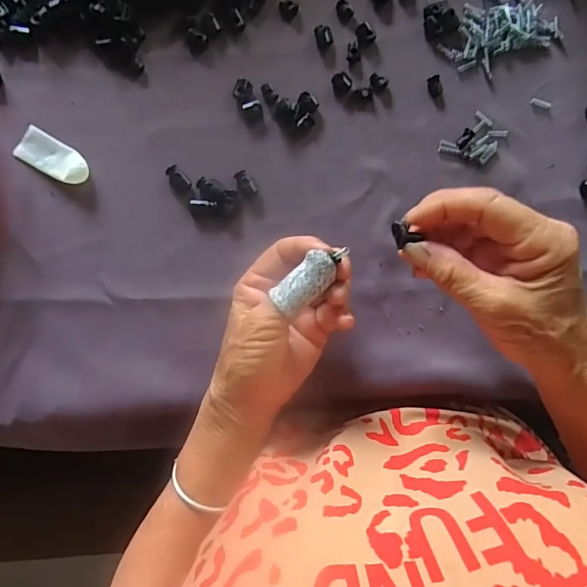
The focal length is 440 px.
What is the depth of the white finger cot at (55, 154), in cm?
32.6
